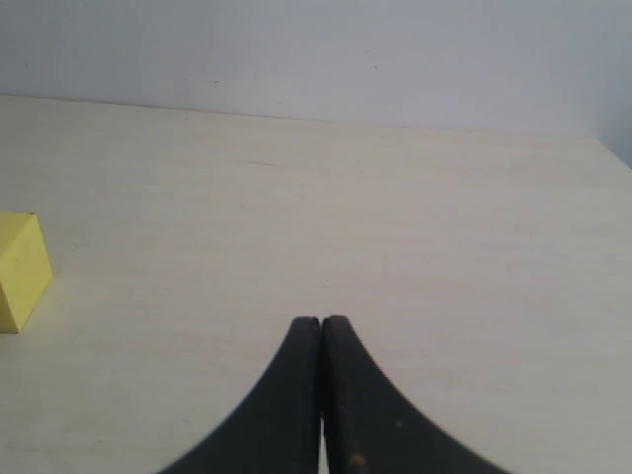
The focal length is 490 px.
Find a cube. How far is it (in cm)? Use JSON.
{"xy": [19, 269], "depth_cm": 30.9}
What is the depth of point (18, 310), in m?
0.310
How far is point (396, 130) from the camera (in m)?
0.653
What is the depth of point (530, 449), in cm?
28.3
